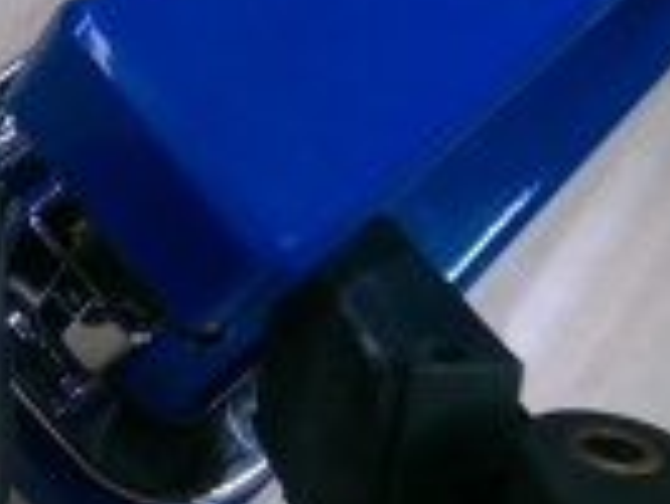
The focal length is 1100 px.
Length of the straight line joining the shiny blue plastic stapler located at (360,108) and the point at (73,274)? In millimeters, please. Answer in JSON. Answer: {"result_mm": 34}
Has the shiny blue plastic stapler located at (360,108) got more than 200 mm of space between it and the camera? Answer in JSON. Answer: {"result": false}
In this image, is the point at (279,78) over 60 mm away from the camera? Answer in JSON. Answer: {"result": true}
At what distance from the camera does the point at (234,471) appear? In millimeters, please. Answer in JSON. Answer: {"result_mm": 114}
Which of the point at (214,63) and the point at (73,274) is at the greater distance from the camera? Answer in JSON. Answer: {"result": "point at (73,274)"}
